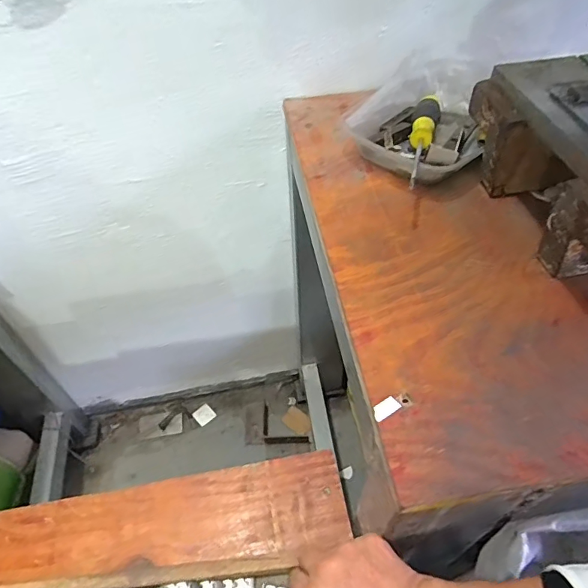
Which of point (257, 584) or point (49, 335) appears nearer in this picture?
point (257, 584)

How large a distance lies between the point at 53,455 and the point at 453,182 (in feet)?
2.945

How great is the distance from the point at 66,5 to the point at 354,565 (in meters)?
0.586

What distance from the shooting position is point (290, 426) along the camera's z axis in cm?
108.1

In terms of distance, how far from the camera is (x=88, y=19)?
48.7cm

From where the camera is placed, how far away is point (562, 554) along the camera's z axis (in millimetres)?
622

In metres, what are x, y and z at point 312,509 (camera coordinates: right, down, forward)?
(0.020, 0.230, 0.483)

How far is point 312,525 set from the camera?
475 mm

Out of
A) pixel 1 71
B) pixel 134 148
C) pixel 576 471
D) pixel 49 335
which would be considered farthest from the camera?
pixel 49 335

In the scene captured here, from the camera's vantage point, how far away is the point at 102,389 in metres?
1.051

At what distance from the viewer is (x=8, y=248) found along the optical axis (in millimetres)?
685

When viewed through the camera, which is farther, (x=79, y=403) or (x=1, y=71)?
(x=79, y=403)

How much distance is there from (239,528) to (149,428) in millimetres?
697

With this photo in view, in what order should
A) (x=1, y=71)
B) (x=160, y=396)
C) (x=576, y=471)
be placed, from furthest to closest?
(x=160, y=396) > (x=1, y=71) > (x=576, y=471)

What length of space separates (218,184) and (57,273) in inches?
12.35

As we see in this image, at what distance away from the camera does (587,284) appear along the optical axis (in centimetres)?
36.6

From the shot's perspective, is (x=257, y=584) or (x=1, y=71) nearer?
(x=257, y=584)

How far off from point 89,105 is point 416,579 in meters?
0.600

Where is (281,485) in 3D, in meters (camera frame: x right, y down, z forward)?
(-0.014, 0.211, 0.498)

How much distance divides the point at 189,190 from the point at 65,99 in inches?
7.50

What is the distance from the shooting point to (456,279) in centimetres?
37.6

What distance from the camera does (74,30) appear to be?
49.2 cm

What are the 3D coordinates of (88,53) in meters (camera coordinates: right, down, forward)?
(-0.233, -0.274, 0.514)
